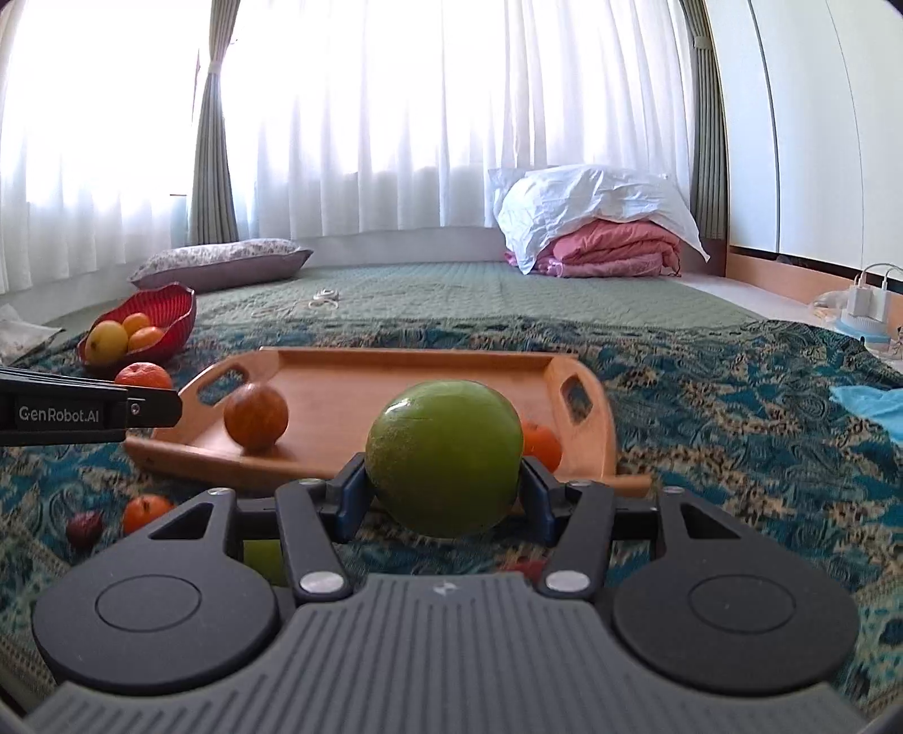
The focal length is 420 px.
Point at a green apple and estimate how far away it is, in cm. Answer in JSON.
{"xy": [443, 457], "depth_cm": 11.2}
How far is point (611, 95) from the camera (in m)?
1.458
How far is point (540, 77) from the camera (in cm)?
146.5
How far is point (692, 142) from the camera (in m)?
1.445
